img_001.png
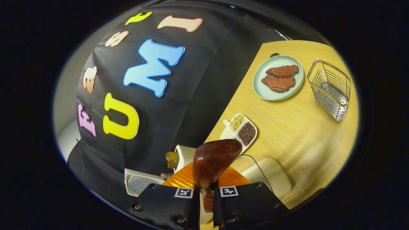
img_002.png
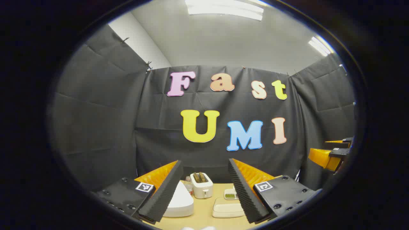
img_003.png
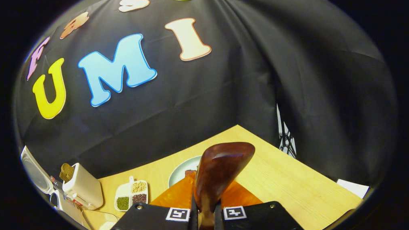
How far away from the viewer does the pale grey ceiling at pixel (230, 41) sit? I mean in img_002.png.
70.3 inches
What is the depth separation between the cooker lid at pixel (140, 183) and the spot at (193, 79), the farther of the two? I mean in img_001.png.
7.9 inches
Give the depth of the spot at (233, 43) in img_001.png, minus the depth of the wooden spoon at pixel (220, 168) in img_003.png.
14.7 inches
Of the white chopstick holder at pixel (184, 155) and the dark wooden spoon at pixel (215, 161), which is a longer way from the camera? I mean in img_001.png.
the white chopstick holder
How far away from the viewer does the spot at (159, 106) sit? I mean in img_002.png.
41.1 inches
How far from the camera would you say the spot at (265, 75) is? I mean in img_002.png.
41.4 inches
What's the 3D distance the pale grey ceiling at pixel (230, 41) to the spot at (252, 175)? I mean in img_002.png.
111.1 inches
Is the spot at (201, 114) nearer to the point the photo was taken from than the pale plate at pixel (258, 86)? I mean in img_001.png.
no
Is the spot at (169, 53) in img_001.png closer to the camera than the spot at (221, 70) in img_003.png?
yes
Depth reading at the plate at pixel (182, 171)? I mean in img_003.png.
15.1 inches
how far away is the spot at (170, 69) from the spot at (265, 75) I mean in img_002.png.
49.2 inches
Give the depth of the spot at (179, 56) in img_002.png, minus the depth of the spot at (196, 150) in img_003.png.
79.2 inches
